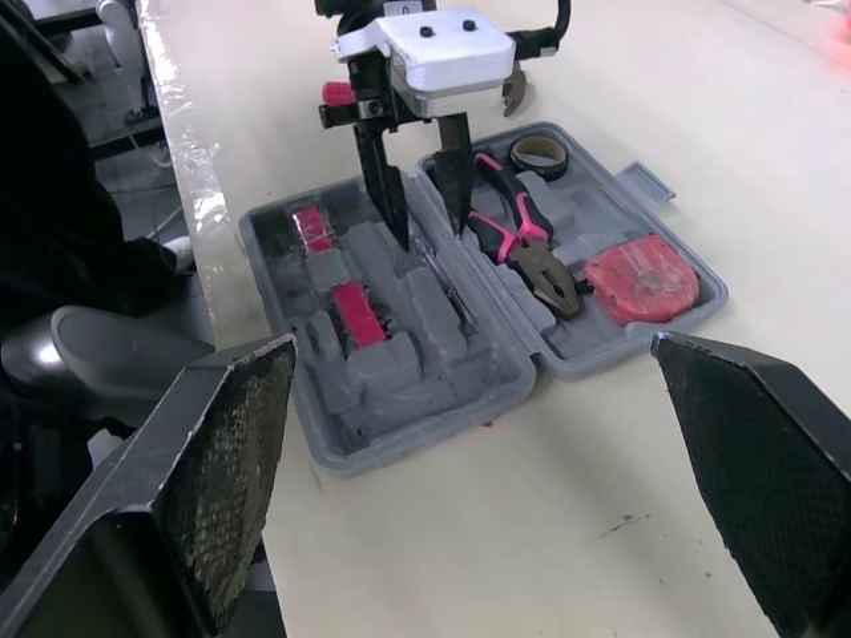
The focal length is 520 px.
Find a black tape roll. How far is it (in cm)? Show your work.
Pixel: (539, 148)
Edge pixels: (513, 145), (566, 165)
Apparent size = √((566 - 513)² + (165 - 145)²) = 57 px
Real size ≈ 4.2 cm
Distance = focal length · real size / apparent size = 520 · 4.2 / 57 = 38.3 cm
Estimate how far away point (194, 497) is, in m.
0.061
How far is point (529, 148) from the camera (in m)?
0.377
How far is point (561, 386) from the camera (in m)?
0.275
